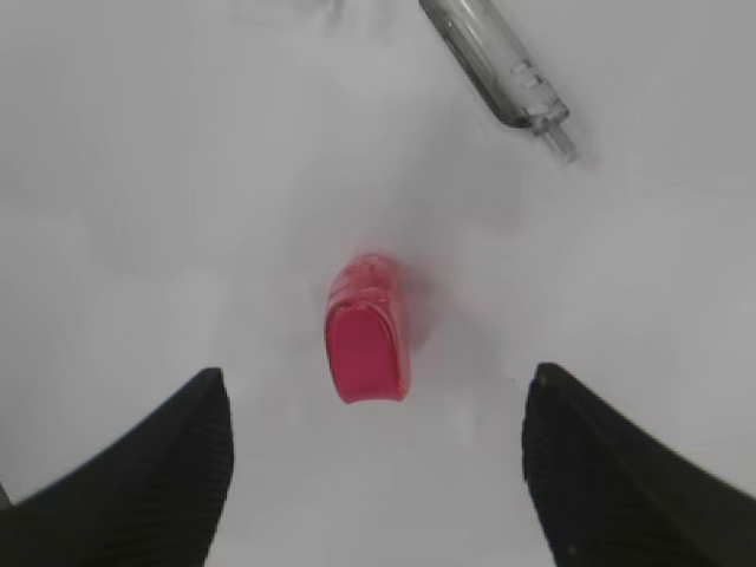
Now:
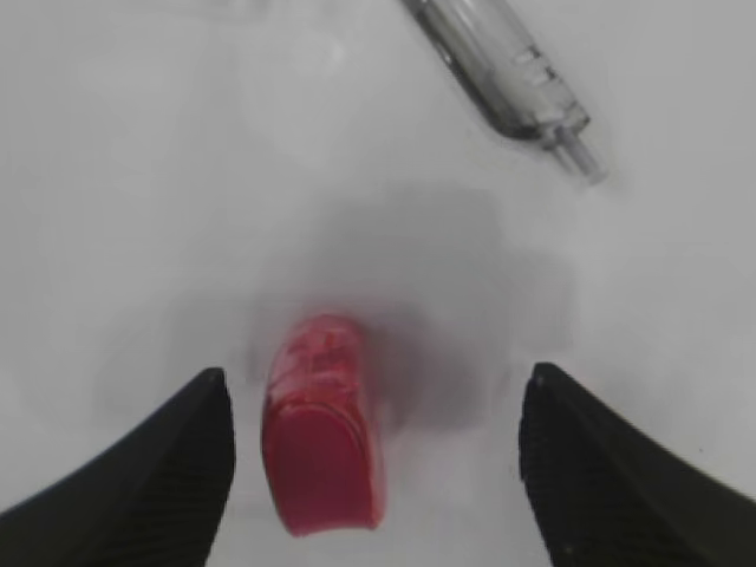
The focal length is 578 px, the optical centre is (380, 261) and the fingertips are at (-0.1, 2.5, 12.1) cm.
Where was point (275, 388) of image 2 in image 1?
[334, 296]
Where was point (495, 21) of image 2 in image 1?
[499, 40]
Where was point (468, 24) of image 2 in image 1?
[480, 43]
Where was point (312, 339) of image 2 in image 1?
[361, 267]
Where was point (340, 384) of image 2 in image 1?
[379, 296]
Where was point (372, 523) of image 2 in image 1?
[399, 396]
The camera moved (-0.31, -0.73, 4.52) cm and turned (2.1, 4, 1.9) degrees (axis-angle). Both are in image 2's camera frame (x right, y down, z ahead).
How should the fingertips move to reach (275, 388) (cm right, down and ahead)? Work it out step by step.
In image 1: (334, 296)
Lens distortion: small
With the camera's turn undone = (334, 296) rotated by (-2.1, -4, -1.9) degrees = (294, 320)
Shift in y = 320 - 388 = -68 px
Pixels from centre = 320 - 261 = 59 px
Depth = (focal length * move down - pixels from centre * move ahead) / shift = (578 * (-0.73) - 59 * 4.52) / (-68) = (-421.94 - 266.68) / (-68) = -688.62 / (-68) = 10.1 cm
Right of the camera = (x - centre x) * depth / focal length = (275 - 380) * 10.1 / 578 = -1.8 cm
Down from the camera = (y - centre y) * depth / focal length = (388 - 261) * 10.1 / 578 = 2.2 cm
From the fingertips = (right, down, depth) - fingertips = (-1.8, 2.2, 10.1) - (-0.1, 2.5, 12.1) = (-1.7, -0.3, -2.0) cm
Would closing now pinch that exact spot? maybe
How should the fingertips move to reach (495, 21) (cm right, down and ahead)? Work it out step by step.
In image 1: (499, 40)
Lens distortion: small
With the camera's turn undone = (499, 40) rotated by (-2.1, -4, -1.9) degrees = (449, 63)
Shift in x = 449 - 495 = -46 px
Pixels from centre = 449 - 380 = 69 px
Depth = (focal length * move right - pixels from centre * move ahead) / shift = (578 * (-0.31) - 69 * 4.52) / (-46) = (-179.18 - 311.88) / (-46) = -491.06 / (-46) = 10.7 cm
Right of the camera = (x - centre x) * depth / focal length = (495 - 380) * 10.7 / 578 = 2.1 cm
Down from the camera = (y - centre y) * depth / focal length = (21 - 261) * 10.7 / 578 = -4.4 cm
From the fingertips = (right, down, depth) - fingertips = (2.1, -4.4, 10.7) - (-0.1, 2.5, 12.1) = (2.2, -6.9, -1.4) cm
Would closing now pinch that exact spot? no
